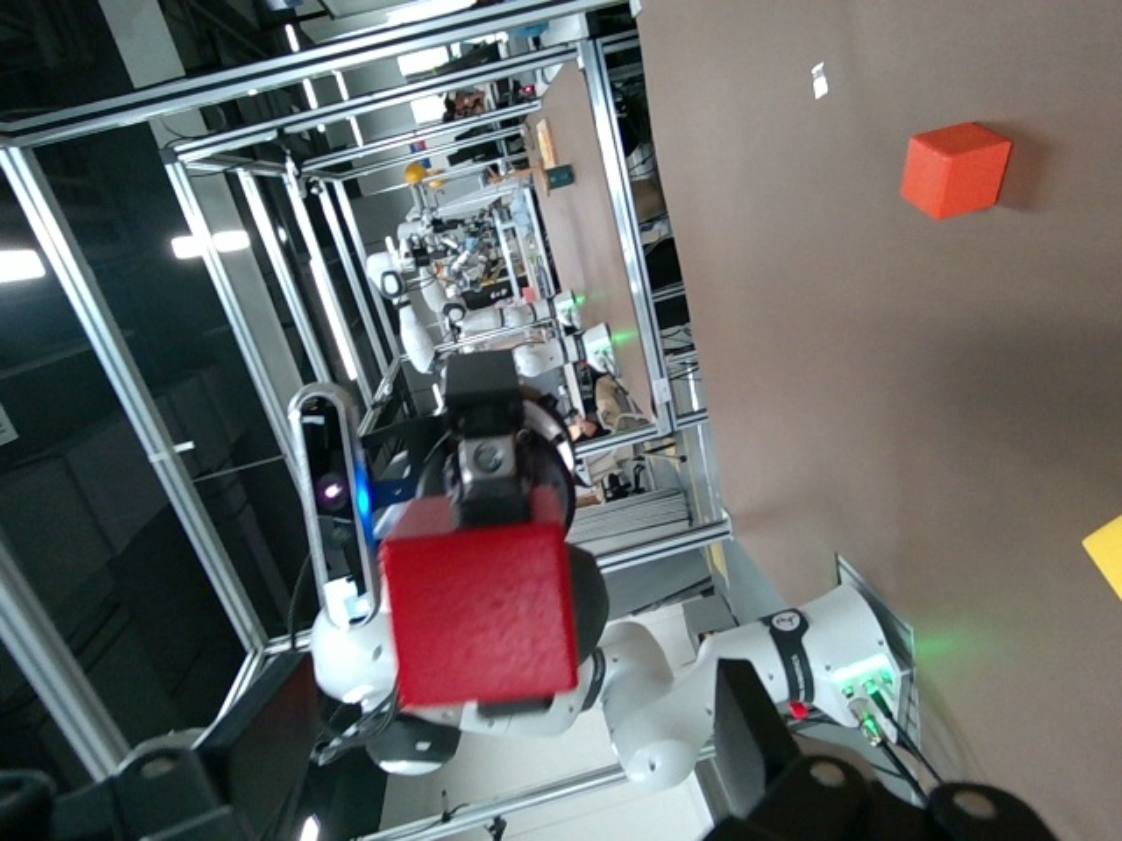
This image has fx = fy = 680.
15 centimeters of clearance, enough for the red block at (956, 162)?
yes
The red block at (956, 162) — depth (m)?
0.489 meters
